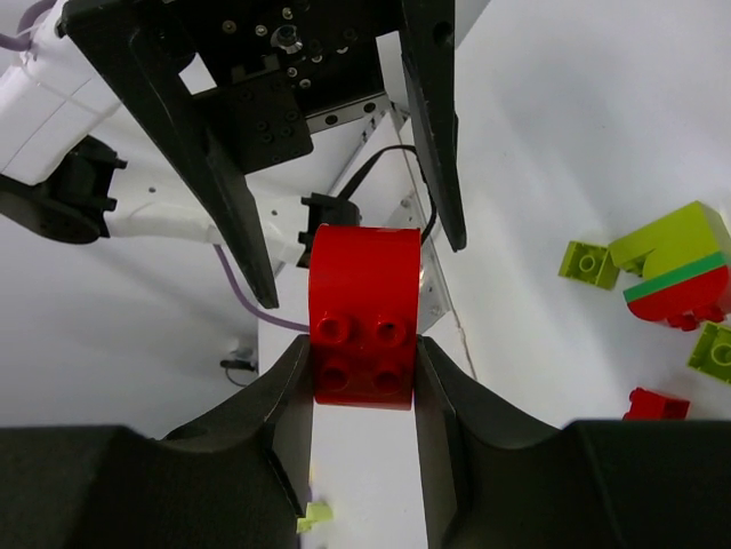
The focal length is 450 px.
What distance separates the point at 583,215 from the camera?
0.39 metres

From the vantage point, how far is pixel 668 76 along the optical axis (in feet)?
1.15

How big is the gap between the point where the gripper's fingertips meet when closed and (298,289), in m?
0.80

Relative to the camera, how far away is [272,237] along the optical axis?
0.48 meters

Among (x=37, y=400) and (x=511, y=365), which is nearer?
(x=511, y=365)

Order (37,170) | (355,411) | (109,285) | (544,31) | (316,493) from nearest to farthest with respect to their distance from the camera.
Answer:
(37,170) → (544,31) → (355,411) → (316,493) → (109,285)

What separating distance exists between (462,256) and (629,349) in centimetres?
22.0

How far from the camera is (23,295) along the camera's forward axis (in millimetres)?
1034

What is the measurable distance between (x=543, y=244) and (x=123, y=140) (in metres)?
0.66

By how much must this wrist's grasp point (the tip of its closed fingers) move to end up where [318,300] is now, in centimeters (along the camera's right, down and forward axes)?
(-1.3, -1.6, -2.0)

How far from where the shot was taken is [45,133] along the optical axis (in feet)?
1.08

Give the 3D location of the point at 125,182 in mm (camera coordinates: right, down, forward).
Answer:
(-240, -94, 431)

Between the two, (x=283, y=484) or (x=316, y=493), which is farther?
(x=316, y=493)

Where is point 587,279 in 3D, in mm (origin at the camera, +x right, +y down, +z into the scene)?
(170, 0, 356)

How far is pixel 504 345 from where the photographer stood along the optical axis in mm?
435

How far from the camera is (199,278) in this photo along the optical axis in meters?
1.12

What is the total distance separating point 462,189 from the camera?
0.54 m

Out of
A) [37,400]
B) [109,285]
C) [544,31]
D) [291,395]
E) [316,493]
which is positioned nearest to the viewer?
[291,395]

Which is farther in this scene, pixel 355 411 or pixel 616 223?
pixel 355 411

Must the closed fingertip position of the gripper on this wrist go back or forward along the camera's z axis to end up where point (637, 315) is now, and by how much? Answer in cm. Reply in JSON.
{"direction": "forward", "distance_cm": 15.3}

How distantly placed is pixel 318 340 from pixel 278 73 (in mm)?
119

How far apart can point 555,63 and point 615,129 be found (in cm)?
12.0

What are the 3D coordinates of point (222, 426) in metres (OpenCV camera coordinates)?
(-0.026, 0.025, 0.076)

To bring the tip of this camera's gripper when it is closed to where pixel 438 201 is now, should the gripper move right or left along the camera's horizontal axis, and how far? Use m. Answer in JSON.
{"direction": "right", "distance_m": 0.029}

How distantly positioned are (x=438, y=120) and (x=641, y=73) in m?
0.31

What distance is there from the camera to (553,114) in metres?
0.44

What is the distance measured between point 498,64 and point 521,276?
0.892ft
